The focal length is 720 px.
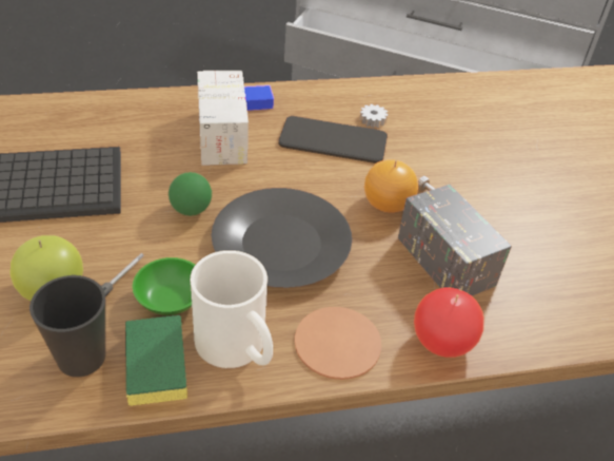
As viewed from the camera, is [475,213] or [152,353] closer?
[152,353]

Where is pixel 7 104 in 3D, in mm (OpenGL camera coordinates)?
(-457, 191, -1086)

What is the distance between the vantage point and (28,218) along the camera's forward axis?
0.908 meters

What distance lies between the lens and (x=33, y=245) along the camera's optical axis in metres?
0.786

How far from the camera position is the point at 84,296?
74.6cm

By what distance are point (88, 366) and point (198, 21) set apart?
224.7 cm

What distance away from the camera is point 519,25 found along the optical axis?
185.2 cm

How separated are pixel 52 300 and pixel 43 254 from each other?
6.8 cm

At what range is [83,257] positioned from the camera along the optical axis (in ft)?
2.866

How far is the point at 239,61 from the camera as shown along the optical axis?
2581 mm

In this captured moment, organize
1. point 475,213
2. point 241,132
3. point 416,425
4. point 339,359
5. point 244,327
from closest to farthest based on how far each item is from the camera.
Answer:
point 244,327 < point 339,359 < point 475,213 < point 241,132 < point 416,425

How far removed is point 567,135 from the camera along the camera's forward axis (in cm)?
113.0

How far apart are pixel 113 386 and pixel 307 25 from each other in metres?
1.605

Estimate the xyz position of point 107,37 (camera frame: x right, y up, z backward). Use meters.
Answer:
(-0.739, 0.715, -2.639)

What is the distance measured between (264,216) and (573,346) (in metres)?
0.409

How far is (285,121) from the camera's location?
1.090 meters

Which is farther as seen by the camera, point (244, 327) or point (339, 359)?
point (339, 359)

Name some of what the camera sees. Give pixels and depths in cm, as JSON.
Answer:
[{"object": "block", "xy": [258, 97], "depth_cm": 111.1}, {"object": "mug", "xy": [231, 325], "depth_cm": 72.4}, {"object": "bowl", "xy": [164, 286], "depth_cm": 84.5}, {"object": "cup", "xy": [71, 311], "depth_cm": 75.7}]
